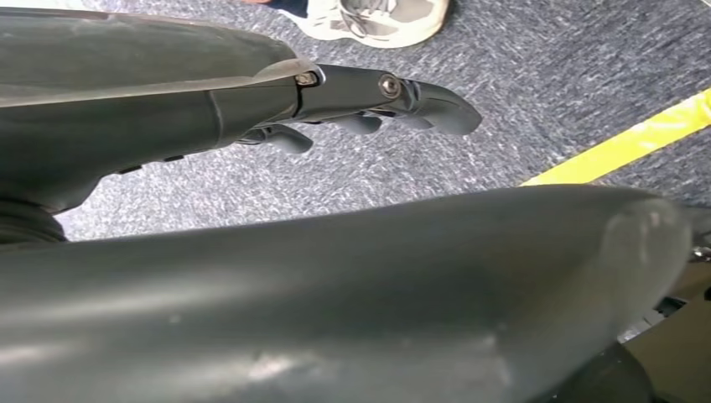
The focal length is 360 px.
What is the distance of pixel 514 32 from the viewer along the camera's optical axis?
595 mm

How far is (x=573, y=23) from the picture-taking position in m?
0.566

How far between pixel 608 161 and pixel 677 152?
0.311 feet

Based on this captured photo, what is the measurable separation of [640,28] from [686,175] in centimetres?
24.3

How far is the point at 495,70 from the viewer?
2.025 feet

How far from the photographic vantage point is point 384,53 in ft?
2.208

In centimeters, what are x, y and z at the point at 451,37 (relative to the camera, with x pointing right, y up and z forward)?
(16.6, 28.9, 62.9)

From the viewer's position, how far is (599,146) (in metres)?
0.600

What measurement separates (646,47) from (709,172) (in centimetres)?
21.9

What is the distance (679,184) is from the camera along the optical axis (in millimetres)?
582

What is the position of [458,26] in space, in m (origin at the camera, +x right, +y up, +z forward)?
(0.176, 0.305, 0.621)

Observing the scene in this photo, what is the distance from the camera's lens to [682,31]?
1.728ft

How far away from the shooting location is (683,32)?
0.525 metres

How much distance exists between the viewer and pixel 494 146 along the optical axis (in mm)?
646

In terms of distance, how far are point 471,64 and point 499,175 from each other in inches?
7.94

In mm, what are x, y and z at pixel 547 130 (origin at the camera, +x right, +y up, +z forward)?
(324, 124, 612)
